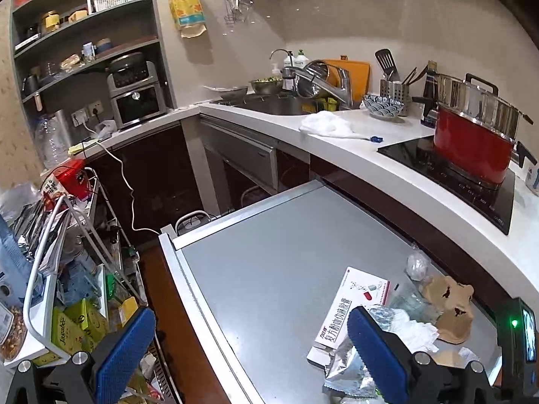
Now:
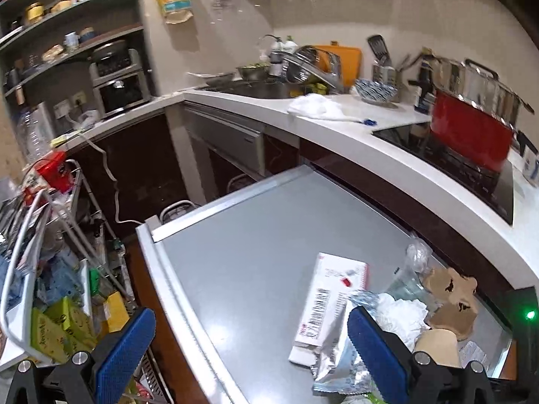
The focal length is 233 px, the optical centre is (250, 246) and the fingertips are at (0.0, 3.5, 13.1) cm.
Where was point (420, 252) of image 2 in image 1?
[418, 262]
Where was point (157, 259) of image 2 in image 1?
[178, 265]
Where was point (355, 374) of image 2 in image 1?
[362, 379]
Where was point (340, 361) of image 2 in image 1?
[350, 364]
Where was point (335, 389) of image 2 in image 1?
[342, 389]
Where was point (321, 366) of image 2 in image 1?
[333, 366]
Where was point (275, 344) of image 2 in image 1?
[291, 348]
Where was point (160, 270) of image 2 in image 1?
[181, 276]
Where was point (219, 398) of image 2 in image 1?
[235, 393]
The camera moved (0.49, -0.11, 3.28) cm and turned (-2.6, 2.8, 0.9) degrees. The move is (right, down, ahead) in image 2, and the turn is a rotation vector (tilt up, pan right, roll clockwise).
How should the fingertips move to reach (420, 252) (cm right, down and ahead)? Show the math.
Same point in image 1: (418, 262)
Lens distortion: too large to triangulate
Estimated depth: about 24.5 cm
Right of the camera: about 22.2 cm
Down from the camera: about 0.8 cm
From the fingertips = (right, down, depth) - fingertips = (22.2, 0.8, 24.5) - (0.0, 3.5, 13.1) = (22.2, -2.7, 11.4) cm
If I closed now, would that point be between the fingertips? no
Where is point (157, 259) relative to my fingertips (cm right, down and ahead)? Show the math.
Same point in image 1: (178, 265)
Lens distortion: small
With the camera's turn undone = (178, 265) rotated by (2.6, -2.8, -0.9) degrees = (166, 256)
Disparity in x = 166 - 157 = 9 px, too small to triangulate
Estimated depth: about 32.4 cm
Right of the camera: about -13.8 cm
Down from the camera: about 1.9 cm
From the fingertips = (right, down, depth) - fingertips = (-13.8, 1.9, 32.4) - (0.0, 3.5, 13.1) = (-13.8, -1.6, 19.3) cm
If I closed now, would that point be between the fingertips? no
